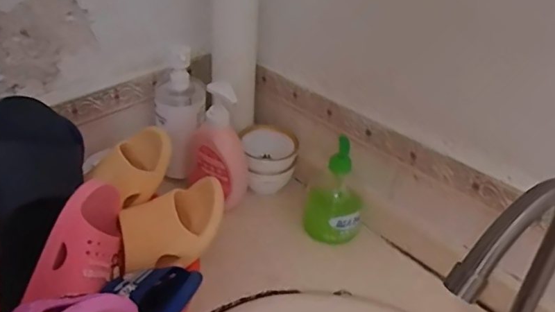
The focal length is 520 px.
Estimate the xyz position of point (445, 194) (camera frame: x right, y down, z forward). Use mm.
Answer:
(219, 50, 721)

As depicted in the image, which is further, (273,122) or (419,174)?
(273,122)

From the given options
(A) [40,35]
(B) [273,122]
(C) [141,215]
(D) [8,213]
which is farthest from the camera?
(B) [273,122]

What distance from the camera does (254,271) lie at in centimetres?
75.8

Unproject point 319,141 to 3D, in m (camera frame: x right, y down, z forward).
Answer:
(0.064, -0.023, 0.836)

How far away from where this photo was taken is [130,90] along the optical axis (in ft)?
2.71

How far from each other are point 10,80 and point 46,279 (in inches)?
13.14

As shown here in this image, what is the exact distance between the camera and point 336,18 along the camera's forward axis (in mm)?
813

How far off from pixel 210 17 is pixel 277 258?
401 mm

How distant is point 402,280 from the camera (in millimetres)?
741

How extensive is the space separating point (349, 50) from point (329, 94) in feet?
0.25

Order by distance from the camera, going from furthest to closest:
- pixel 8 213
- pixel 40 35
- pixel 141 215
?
pixel 40 35, pixel 141 215, pixel 8 213

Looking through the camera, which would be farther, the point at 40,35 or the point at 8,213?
the point at 40,35

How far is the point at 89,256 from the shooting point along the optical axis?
52.5cm

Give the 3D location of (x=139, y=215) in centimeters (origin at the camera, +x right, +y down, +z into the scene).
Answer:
(-16.6, 7.1, 60.7)

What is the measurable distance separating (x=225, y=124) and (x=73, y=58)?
25.0 cm

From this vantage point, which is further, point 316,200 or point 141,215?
point 316,200

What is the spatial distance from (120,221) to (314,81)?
40.5cm

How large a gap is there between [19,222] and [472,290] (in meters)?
0.47

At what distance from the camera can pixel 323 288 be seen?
73.7cm

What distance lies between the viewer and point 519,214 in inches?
14.44

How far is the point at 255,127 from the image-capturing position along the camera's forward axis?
2.884ft

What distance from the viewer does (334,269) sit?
761 millimetres
